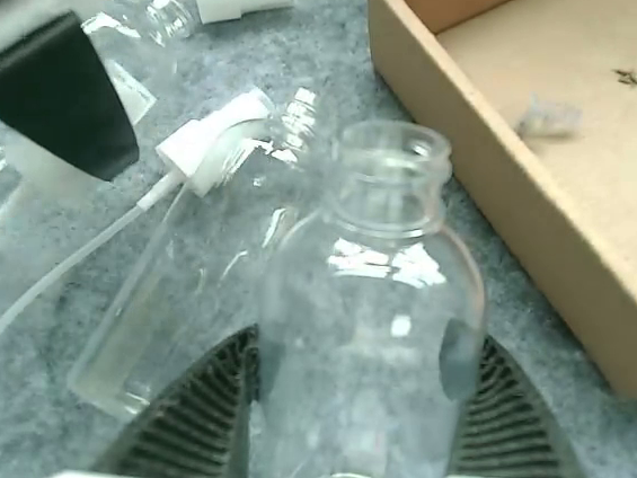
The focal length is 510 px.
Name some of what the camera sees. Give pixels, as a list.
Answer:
- small clear scrap (539, 116)

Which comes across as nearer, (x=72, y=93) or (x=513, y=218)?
(x=72, y=93)

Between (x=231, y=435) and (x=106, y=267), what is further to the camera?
(x=106, y=267)

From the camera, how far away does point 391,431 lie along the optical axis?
102mm

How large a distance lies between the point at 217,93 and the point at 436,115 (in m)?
0.090

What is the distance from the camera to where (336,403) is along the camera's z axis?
10.5 centimetres

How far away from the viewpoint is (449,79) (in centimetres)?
15.2

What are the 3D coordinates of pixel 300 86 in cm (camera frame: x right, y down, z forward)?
(-0.7, -6.1, 20.4)

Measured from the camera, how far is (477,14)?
0.683 ft

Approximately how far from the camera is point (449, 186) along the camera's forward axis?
18.2 centimetres

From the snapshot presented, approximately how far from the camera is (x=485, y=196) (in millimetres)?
166

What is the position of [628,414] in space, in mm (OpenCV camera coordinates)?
(93, 52, 148)

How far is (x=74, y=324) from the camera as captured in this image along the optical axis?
17.3cm

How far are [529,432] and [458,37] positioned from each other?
16.7 centimetres

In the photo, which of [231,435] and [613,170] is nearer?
[231,435]

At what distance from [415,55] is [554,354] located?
0.105 metres

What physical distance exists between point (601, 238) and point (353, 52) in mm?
127

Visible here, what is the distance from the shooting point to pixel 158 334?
0.556 ft
